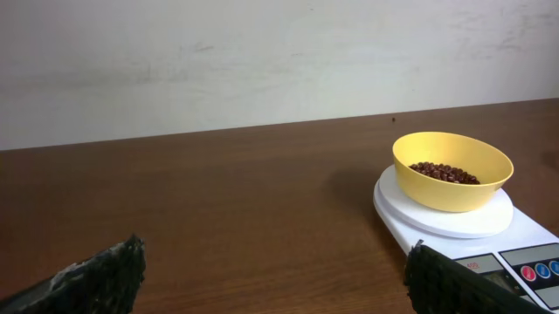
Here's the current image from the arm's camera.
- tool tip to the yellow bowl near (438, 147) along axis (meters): 0.269
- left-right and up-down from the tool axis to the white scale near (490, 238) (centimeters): right: 21.7, down: 13.0
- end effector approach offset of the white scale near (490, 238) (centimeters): 15.2
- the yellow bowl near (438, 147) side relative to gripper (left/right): right
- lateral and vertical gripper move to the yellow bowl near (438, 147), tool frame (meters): right: 0.208, down: 0.080
